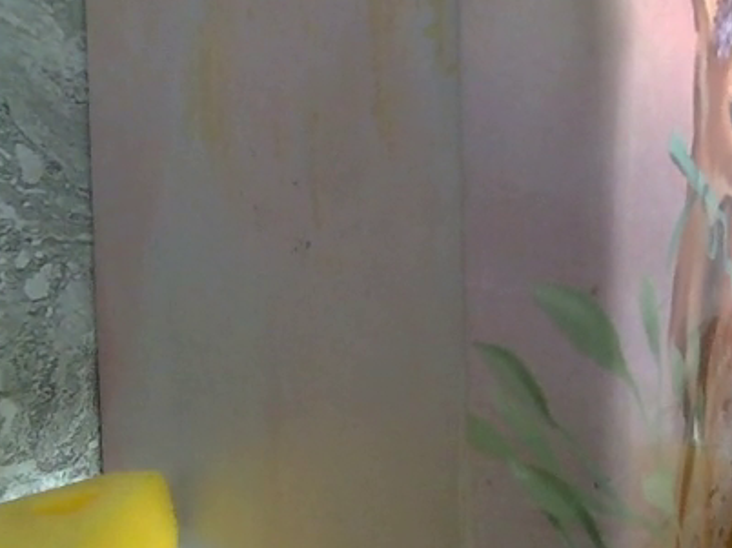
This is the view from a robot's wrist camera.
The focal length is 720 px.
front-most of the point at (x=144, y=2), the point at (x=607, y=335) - The point at (x=607, y=335).
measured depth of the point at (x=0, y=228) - 11 cm.
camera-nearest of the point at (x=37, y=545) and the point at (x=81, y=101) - The point at (x=37, y=545).
